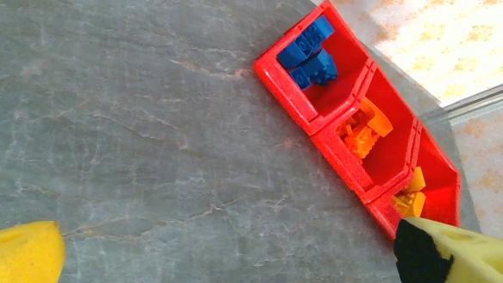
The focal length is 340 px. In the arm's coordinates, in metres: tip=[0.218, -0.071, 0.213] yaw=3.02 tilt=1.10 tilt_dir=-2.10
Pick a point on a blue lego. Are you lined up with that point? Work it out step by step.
Blue lego: pixel (319, 30)
Spot straight below the gripper: (52, 275)
Error right in the image: about 0.272 m
Error up in the image: about 0.321 m
Image right, in the arm's axes = (cos(yaw), sin(yaw)) = (cos(3.02), sin(3.02)) = (-0.993, 0.121)
Image up, in the arm's axes = (-sin(yaw), cos(yaw)) = (-0.121, -0.993)
Move = error right * image right + error up * image up = 0.272 * (-0.993, 0.121) + 0.321 * (-0.121, -0.993) = (-0.309, -0.286) m
New position = tip + move = (0.218, -0.071) + (-0.309, -0.286) = (-0.091, -0.357) m
Length of the move = sqrt((-0.309)^2 + (-0.286)^2) = 0.421 m
Lined up (within 0.02 m)? 0.421 >= 0.02, so no
